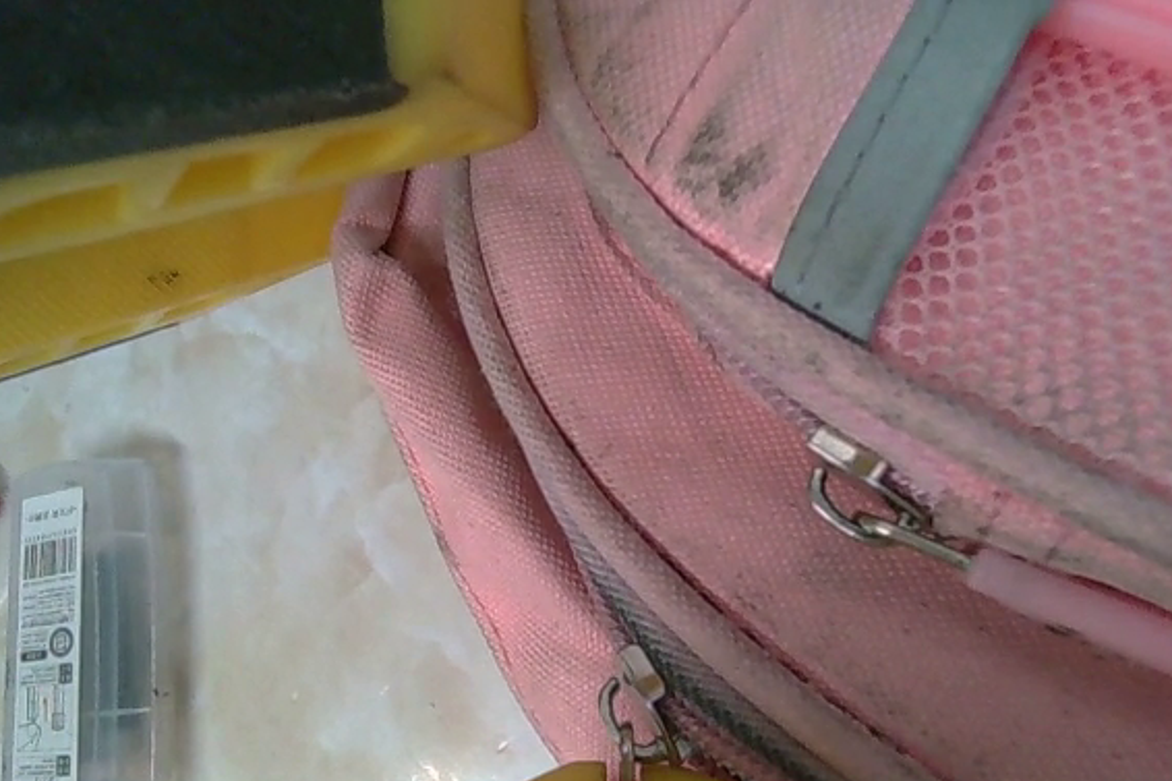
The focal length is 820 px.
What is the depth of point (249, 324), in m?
0.219
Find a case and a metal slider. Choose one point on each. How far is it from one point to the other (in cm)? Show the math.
Case: pixel (79, 701), depth: about 19.9 cm
Metal slider: pixel (642, 670), depth: about 9.3 cm
Offset in the image plane: about 13.7 cm
Depth offset = 19.9 - 9.3 = 10.6 cm
Total distance = sqrt(offset in the image plane^2 + depth offset^2) = sqrt(13.7^2 + 10.6^2) = 17.3 cm
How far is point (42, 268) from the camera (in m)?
0.089
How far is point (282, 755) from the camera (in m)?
0.197
